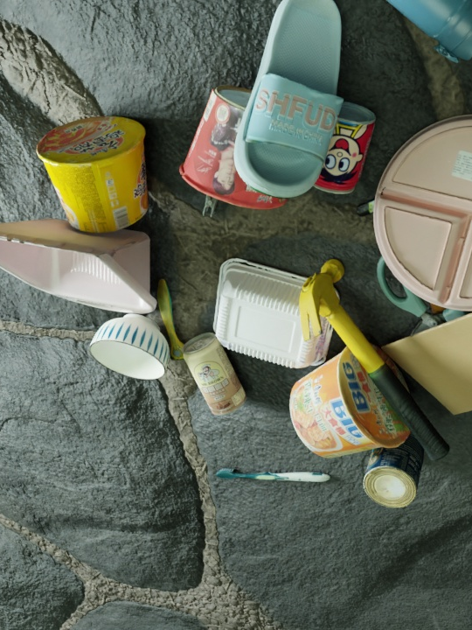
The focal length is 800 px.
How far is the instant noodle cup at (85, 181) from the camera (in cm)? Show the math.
Edges: (92, 116), (92, 233)
True size ~ 15.1 cm
Apparent size = 233 - 116 = 117 px
Distance = focal length * true size / apparent size = 800 * 15.1 / 117 = 103.2 cm
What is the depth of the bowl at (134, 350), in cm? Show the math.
Edges: (89, 347), (169, 347)
True size ~ 11.9 cm
Apparent size = 169 - 89 = 80 px
Distance = focal length * true size / apparent size = 800 * 11.9 / 80 = 119.0 cm
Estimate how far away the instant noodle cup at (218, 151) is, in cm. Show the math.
Edges: (215, 87), (256, 209)
True size ~ 15.4 cm
Apparent size = sqrt((256 - 215)**2 + (209 - 87)**2) = 129 px
Distance = focal length * true size / apparent size = 800 * 15.4 / 129 = 95.5 cm
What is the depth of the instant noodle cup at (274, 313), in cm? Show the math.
Edges: (216, 299), (332, 332)
True size ~ 16.8 cm
Apparent size = sqrt((332 - 216)**2 + (332 - 299)**2) = 121 px
Distance = focal length * true size / apparent size = 800 * 16.8 / 121 = 111.1 cm
